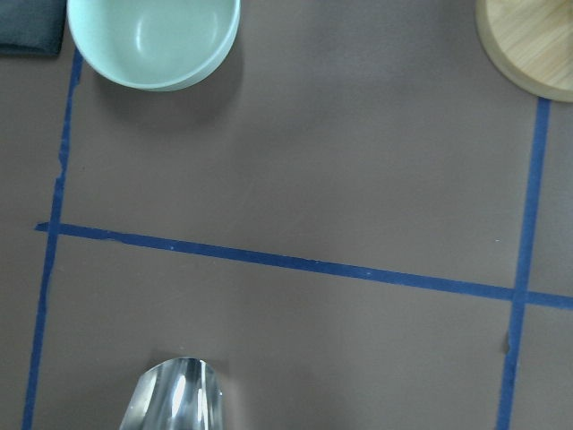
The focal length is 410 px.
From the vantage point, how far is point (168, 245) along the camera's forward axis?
0.363 metres

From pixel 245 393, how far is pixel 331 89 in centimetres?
26.8

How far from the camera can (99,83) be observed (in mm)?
374

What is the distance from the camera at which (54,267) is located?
0.376 m

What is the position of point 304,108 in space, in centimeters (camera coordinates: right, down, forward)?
(1.5, -8.9, 35.1)

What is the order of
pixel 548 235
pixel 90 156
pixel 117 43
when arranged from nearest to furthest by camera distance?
pixel 548 235
pixel 117 43
pixel 90 156

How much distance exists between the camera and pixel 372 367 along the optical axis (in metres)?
0.340

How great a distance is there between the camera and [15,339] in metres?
0.379

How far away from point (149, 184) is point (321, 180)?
152mm

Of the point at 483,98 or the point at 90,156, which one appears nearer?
the point at 483,98

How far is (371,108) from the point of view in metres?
0.344

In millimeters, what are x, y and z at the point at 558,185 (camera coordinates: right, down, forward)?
(214, -22, 326)

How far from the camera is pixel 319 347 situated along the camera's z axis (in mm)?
346

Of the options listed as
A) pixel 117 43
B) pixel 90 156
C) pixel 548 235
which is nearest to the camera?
pixel 548 235

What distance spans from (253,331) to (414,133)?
0.213 meters

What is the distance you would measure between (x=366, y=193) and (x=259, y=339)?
154 mm

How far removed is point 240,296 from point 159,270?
75 millimetres

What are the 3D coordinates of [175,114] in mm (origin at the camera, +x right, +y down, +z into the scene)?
(-99, -87, 364)

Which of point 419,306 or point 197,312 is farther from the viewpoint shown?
point 197,312

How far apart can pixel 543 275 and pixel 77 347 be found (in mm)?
400

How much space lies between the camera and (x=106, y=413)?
367 millimetres

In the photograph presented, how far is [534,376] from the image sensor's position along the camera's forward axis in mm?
325

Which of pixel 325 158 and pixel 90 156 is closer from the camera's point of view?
pixel 325 158
